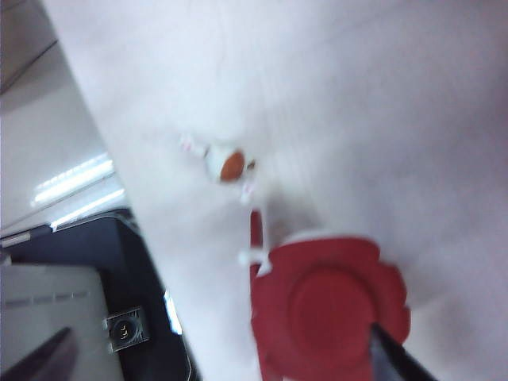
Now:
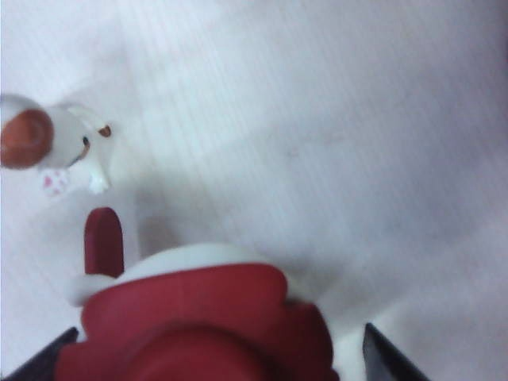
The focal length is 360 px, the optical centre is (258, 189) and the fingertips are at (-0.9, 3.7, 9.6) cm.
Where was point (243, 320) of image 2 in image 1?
[355, 265]
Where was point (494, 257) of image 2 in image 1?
out of view
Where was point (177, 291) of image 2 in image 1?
[319, 248]
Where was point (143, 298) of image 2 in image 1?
[303, 250]
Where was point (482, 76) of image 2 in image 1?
out of view
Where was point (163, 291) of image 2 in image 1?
[313, 247]
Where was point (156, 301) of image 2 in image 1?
[310, 251]
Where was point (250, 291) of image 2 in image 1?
[359, 251]
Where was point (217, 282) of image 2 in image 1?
[342, 245]
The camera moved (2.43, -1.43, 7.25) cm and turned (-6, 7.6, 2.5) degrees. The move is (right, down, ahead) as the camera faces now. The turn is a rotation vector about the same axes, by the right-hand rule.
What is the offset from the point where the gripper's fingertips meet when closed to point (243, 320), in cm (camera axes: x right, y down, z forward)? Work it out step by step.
Match in image 1: (355, 265)
Lens distortion: small
Corrected for the turn = (355, 265) rotated by (6, -7.6, -2.5) degrees = (306, 222)
Parallax in y = 222 - 320 = -98 px
Pixels from centre = 222 - 189 = 33 px
Depth = (focal length × move down - pixels from centre × move ahead) / parallax = (360 × (-1.43) - 33 × 7.25) / (-98) = (-514.8 - 239.25) / (-98) = -754.05 / (-98) = 7.7 cm
Right of the camera = (x - centre x) × depth / focal length = (243 - 258) × 7.7 / 360 = -0.3 cm
Down from the camera = (y - centre y) × depth / focal length = (320 - 189) × 7.7 / 360 = 2.8 cm
Offset = (right, down, depth) - fingertips = (-0.3, 2.8, 7.7) - (-0.9, 3.7, 9.6) = (0.6, -0.9, -1.9) cm
Would the fingertips close on that exact spot? maybe
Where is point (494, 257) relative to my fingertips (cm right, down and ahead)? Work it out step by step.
Match in image 1: out of view, so can't triangulate
Estimated depth ≈ 14.9 cm
Right of the camera = (x - centre x) × depth / focal length = (494 - 258) × 14.9 / 360 = 9.8 cm
Down from the camera = (y - centre y) × depth / focal length = (257 - 189) × 14.9 / 360 = 2.8 cm
Offset = (right, down, depth) - fingertips = (9.8, 2.8, 14.9) - (-0.9, 3.7, 9.6) = (10.7, -0.9, 5.3) cm
Would the fingertips close on that exact spot? no
